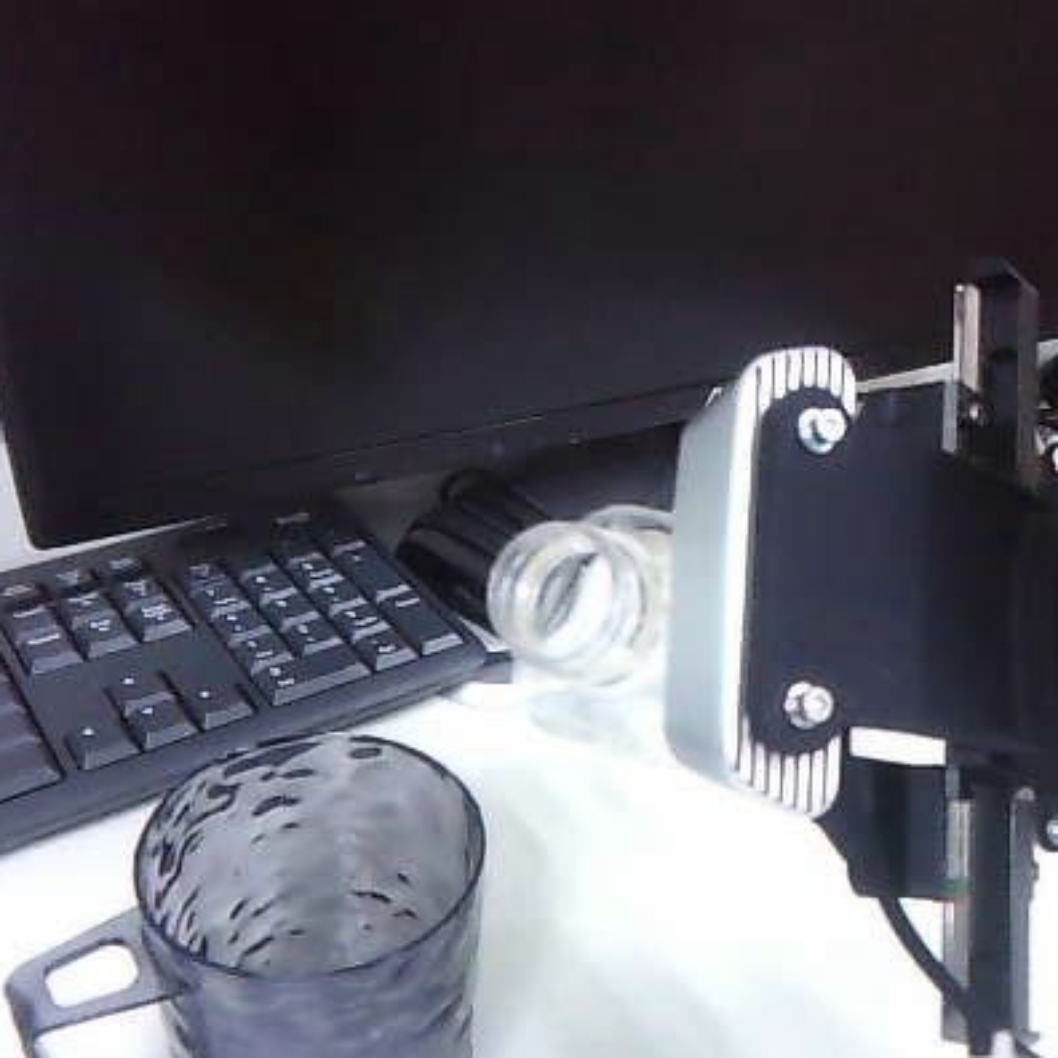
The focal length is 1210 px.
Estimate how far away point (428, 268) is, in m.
0.403
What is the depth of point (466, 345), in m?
0.429
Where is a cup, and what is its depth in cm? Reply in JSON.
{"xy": [297, 928], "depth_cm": 34.5}
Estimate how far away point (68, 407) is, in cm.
36.8
